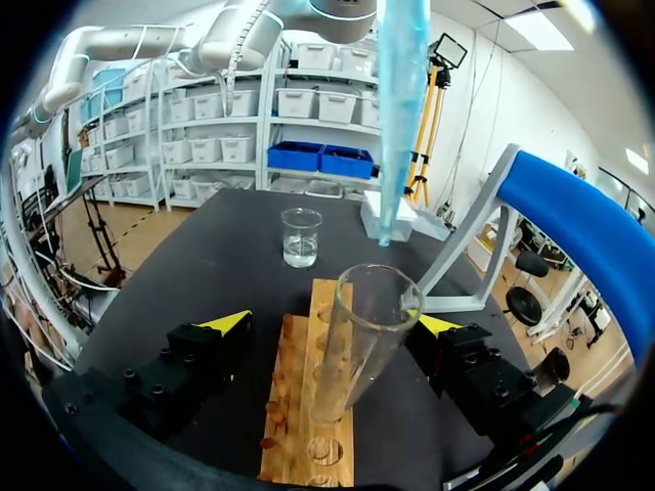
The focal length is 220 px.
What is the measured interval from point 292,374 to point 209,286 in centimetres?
19.3

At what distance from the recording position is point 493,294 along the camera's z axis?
4.857ft

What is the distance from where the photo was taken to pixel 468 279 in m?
0.38

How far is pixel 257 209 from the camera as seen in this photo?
52.5cm

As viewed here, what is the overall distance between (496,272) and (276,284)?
351 mm

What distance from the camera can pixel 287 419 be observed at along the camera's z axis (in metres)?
0.14

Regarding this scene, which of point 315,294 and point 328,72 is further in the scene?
point 328,72

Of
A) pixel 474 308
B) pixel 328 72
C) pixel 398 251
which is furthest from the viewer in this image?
pixel 328 72

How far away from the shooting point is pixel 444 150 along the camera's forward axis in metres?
2.04

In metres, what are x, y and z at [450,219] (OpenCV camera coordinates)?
(1.500, -0.250, 2.434)

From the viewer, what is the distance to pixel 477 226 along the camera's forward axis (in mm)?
222

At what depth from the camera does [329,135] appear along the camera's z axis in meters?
2.02

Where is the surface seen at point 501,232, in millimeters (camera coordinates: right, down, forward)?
(240, -9, 236)

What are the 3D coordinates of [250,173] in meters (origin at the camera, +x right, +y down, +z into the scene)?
(-0.827, -0.665, 2.003)

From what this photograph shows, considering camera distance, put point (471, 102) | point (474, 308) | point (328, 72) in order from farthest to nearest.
1. point (471, 102)
2. point (328, 72)
3. point (474, 308)

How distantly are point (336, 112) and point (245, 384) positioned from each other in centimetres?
163.4

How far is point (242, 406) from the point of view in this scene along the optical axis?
0.16 metres

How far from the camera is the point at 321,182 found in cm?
209.2

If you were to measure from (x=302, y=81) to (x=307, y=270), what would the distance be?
6.545ft

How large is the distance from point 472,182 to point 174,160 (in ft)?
11.04

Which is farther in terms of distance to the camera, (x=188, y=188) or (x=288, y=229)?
(x=188, y=188)

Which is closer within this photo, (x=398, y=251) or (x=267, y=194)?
(x=398, y=251)

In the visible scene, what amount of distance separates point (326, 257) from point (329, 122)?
1401 millimetres
